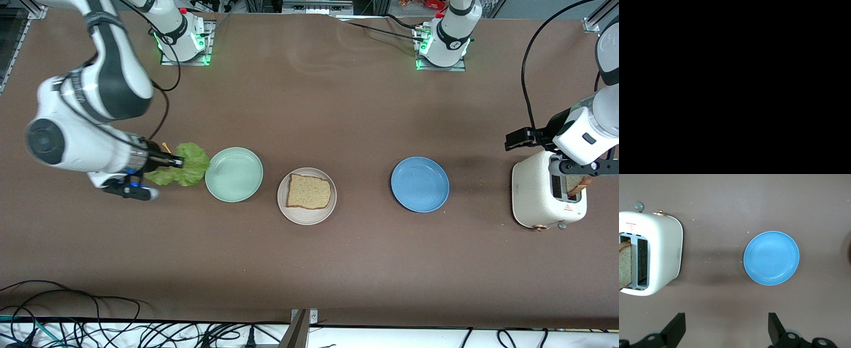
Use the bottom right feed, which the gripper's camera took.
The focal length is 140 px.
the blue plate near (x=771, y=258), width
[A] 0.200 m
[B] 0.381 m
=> A
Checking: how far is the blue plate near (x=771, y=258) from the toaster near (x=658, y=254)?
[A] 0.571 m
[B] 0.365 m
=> B
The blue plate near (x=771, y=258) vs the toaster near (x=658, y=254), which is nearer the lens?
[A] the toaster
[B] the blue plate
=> A
